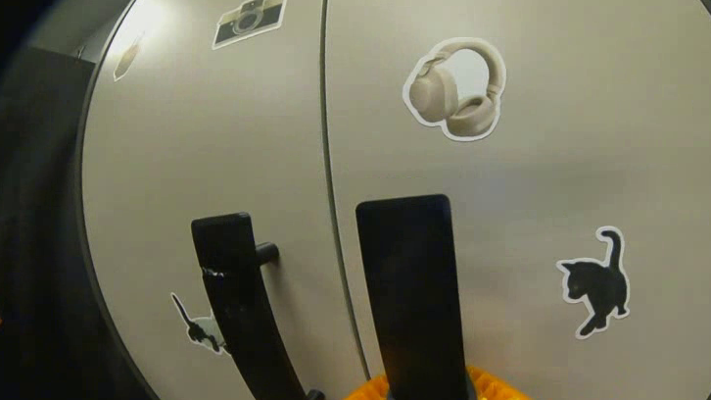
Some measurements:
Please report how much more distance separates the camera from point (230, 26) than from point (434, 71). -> 3.0 centimetres.
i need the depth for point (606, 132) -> 10.3 centimetres.
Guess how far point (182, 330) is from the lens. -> 17.2 centimetres.
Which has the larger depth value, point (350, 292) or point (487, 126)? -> Point (350, 292).
